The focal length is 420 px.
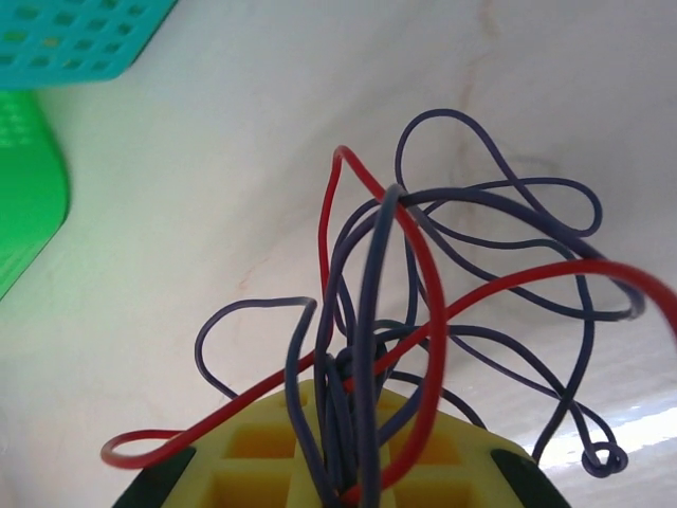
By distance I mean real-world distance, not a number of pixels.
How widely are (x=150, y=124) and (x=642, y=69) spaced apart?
0.641 feet

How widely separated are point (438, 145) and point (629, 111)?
0.175ft

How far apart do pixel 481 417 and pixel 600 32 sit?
12.5cm

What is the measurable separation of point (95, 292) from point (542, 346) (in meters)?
0.24

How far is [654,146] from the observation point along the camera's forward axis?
112mm

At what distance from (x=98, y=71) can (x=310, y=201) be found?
114 millimetres

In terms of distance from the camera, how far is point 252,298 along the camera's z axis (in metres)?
0.19

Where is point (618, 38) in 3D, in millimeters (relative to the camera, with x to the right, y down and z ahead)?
(76, -58, 112)

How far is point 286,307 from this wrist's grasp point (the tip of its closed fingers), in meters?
0.09

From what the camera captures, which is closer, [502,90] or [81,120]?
[502,90]

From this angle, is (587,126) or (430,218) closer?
(587,126)

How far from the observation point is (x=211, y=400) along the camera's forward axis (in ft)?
0.69

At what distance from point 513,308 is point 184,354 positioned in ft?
0.53

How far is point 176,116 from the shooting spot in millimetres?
192

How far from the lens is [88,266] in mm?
244

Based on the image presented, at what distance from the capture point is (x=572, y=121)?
0.392 feet

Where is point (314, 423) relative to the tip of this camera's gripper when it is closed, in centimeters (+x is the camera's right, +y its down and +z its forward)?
(-0.5, -0.5, -2.4)

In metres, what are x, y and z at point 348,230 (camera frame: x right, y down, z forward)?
(0.005, -0.009, 0.158)

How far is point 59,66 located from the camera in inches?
6.44

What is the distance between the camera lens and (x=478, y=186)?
13.4 cm

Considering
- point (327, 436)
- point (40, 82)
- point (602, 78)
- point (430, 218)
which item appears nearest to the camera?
point (327, 436)

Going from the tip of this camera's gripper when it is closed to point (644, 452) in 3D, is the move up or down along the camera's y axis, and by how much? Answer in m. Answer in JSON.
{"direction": "down", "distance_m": 0.026}

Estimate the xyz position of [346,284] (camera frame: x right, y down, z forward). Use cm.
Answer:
(0.4, 1.2, 16.5)

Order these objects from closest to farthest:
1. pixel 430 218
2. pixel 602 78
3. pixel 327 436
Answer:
pixel 327 436 → pixel 602 78 → pixel 430 218

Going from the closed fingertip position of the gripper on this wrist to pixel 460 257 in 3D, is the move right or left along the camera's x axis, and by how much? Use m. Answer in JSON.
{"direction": "right", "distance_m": 0.041}

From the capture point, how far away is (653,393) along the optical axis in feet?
0.40

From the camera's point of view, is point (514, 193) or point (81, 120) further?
point (81, 120)
